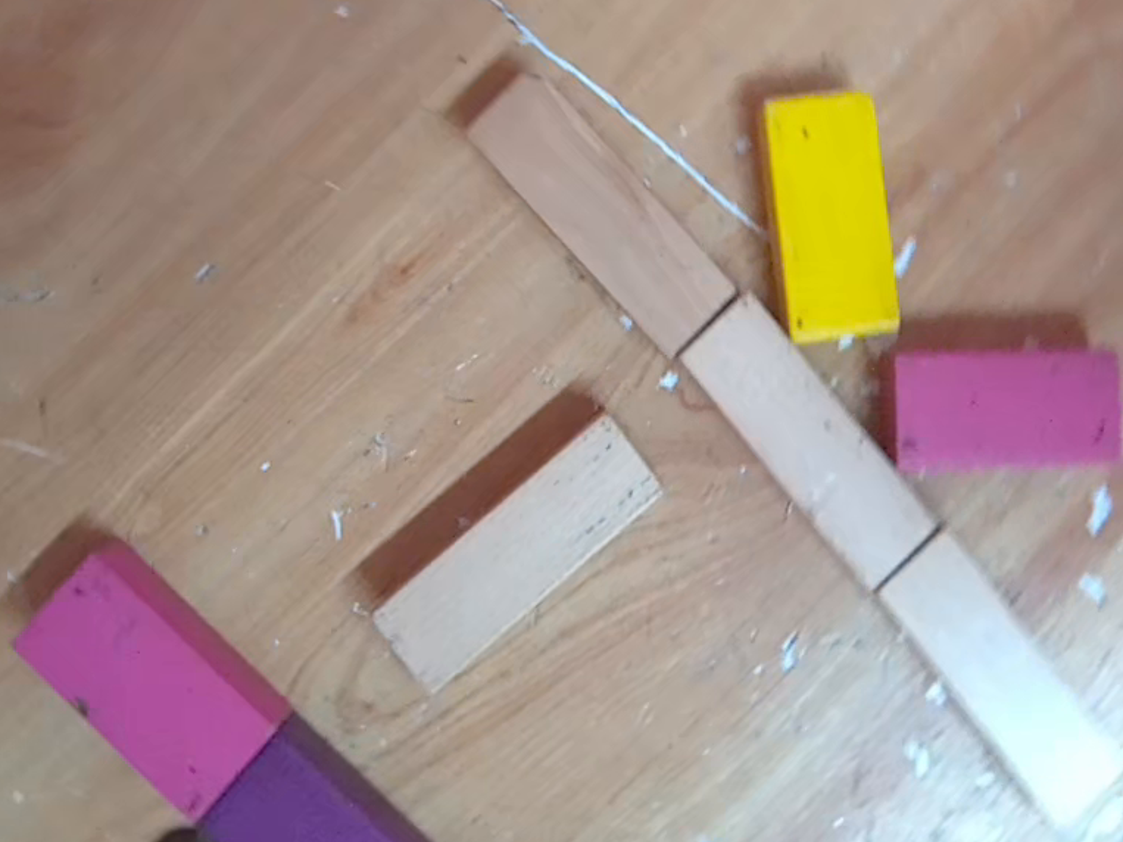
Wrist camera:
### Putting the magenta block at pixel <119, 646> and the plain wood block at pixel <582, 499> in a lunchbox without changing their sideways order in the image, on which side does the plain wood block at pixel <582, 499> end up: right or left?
right

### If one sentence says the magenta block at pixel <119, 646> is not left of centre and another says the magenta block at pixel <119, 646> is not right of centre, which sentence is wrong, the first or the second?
the first

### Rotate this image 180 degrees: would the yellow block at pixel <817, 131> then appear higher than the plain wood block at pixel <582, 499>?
no

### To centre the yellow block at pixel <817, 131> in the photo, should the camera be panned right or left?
right

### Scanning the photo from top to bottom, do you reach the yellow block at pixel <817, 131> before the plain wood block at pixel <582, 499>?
yes

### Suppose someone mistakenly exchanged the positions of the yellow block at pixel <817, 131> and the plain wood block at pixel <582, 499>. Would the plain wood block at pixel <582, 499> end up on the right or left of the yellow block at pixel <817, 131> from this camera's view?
right

